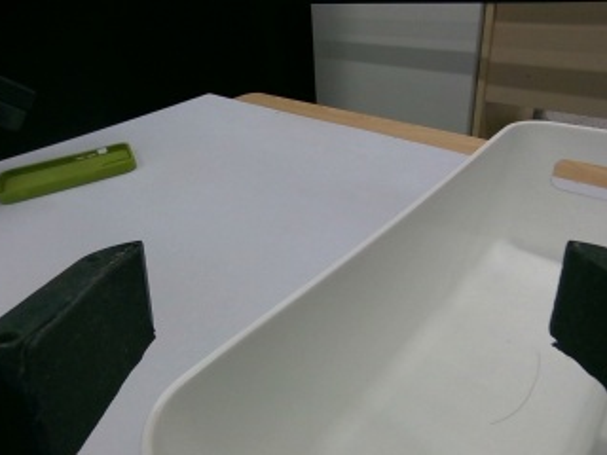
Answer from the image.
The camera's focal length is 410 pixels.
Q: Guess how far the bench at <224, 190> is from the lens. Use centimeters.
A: 43.0 centimeters
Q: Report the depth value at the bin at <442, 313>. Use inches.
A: 9.9 inches
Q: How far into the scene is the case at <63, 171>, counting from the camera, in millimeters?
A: 485 millimeters
